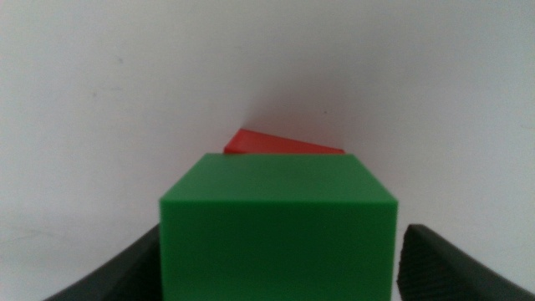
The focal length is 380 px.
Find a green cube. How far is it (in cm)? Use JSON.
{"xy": [277, 225], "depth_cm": 8.8}
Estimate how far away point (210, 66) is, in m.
0.166
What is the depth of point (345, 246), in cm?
9.2
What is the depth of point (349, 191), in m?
0.103
